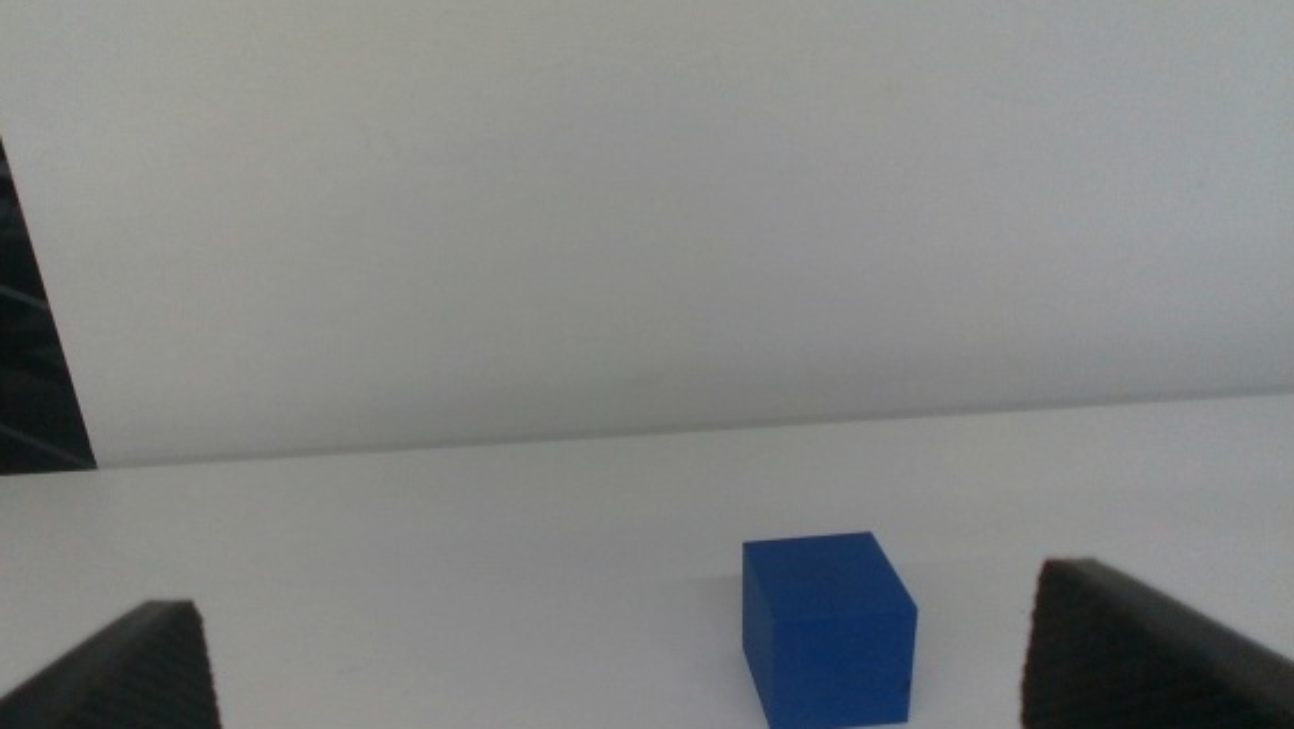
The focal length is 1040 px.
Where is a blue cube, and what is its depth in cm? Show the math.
Location: (828, 628)
Edges: (822, 537), (837, 728)
Apparent size = sqrt((837 - 822)**2 + (728 - 537)**2) = 192 px
True size ~ 6.8 cm
Depth = focal length * true size / apparent size = 1040 * 6.8 / 192 = 36.8 cm
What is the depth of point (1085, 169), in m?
0.59
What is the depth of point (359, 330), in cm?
61.0
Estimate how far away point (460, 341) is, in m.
0.62
